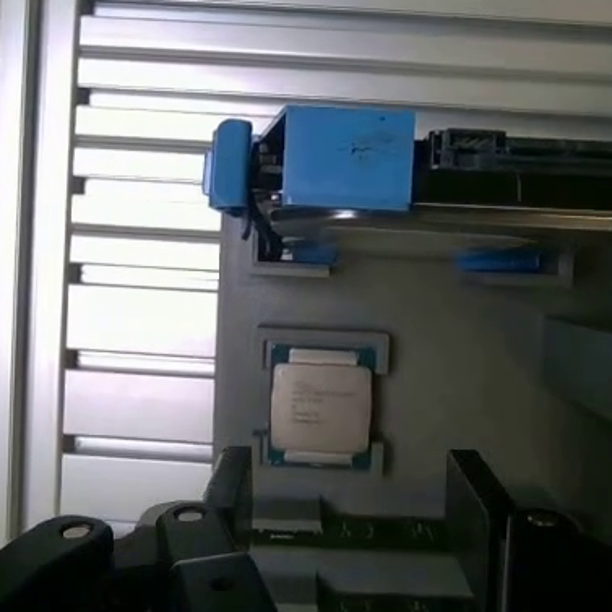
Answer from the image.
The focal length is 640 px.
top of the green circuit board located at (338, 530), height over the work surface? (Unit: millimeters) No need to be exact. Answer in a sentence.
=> Its top is 26 mm up.
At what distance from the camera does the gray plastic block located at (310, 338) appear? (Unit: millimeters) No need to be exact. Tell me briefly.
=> Around 274 mm.
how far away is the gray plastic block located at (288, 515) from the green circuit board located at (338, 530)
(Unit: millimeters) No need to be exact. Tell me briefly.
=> ~23 mm
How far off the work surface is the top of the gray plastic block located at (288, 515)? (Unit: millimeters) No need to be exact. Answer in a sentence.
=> It reaches 29 mm.
